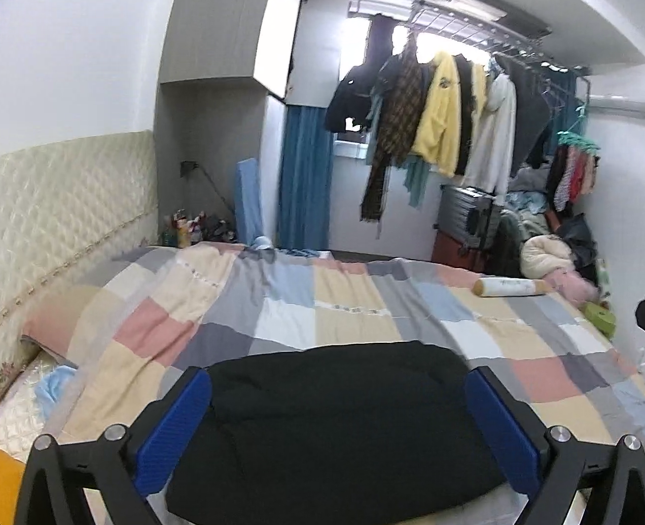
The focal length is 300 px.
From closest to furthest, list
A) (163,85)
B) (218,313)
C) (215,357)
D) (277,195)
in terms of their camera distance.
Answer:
(215,357), (218,313), (163,85), (277,195)

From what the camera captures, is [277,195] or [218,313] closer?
[218,313]

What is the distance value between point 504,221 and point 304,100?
173.2cm

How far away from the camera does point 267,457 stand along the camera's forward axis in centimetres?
31.2

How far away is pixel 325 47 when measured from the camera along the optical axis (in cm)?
184.3

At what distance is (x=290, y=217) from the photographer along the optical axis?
93.52 inches

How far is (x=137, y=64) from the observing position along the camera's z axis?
3.050ft

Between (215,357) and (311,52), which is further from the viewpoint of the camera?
(311,52)

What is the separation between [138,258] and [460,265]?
2058 mm

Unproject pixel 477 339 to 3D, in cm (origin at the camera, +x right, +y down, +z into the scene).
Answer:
(45.0, 21.8, 78.1)

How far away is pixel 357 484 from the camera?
297mm

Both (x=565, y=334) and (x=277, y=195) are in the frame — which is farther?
(x=277, y=195)

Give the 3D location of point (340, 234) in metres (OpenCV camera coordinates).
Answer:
(0.153, -0.241, 2.597)

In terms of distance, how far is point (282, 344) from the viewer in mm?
731

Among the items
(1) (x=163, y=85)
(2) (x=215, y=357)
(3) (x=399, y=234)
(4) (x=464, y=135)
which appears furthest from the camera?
(3) (x=399, y=234)

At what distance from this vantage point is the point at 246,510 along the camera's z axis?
268 millimetres

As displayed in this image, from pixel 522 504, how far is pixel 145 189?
152.0cm

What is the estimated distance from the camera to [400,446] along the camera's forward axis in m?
0.333

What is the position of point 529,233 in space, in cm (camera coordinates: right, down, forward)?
(153.1, -24.0, 187.5)

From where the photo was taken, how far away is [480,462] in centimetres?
32.8

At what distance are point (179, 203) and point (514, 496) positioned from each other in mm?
1775

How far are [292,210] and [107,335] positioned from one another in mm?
1902

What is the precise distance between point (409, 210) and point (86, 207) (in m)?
2.356
